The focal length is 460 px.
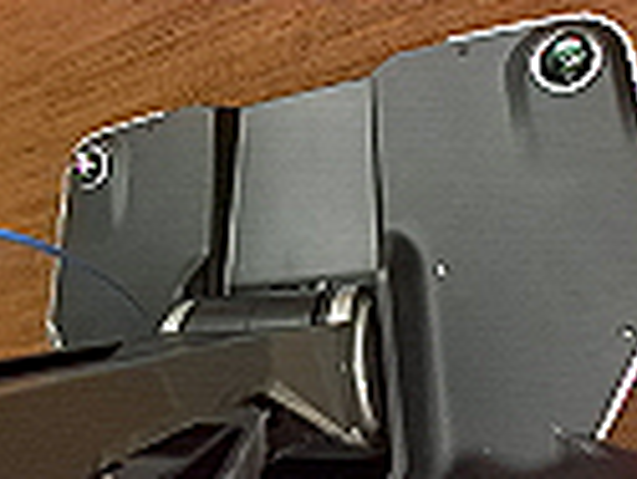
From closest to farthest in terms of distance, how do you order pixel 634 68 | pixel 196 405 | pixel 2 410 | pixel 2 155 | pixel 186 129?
1. pixel 2 410
2. pixel 196 405
3. pixel 634 68
4. pixel 186 129
5. pixel 2 155

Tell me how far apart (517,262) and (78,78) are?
0.936 m

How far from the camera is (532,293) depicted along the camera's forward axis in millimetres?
374

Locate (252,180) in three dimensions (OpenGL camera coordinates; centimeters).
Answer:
(-7.6, 6.8, -54.0)

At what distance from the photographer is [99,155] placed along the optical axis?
577 millimetres

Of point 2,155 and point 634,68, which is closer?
point 634,68

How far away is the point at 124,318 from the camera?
538mm

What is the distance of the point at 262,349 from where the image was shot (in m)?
0.243

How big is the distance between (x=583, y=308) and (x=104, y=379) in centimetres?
34.5

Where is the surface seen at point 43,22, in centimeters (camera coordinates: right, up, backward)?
(-58.3, 46.2, -100.5)

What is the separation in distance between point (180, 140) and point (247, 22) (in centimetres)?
36.8

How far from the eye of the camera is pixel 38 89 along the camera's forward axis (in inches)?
38.50

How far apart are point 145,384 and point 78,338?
17.66 inches

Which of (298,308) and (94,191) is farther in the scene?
(94,191)

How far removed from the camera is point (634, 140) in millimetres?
365

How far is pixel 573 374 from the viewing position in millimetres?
352

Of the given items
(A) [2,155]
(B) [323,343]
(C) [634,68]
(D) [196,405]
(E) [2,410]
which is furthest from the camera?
(A) [2,155]

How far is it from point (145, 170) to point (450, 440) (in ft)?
1.466

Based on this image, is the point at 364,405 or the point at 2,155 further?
the point at 2,155

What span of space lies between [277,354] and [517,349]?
0.218 metres

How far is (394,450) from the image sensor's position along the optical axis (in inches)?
14.17

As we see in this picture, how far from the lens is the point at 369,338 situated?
1.101 ft

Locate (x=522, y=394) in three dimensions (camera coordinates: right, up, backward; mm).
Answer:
(163, -125, -361)
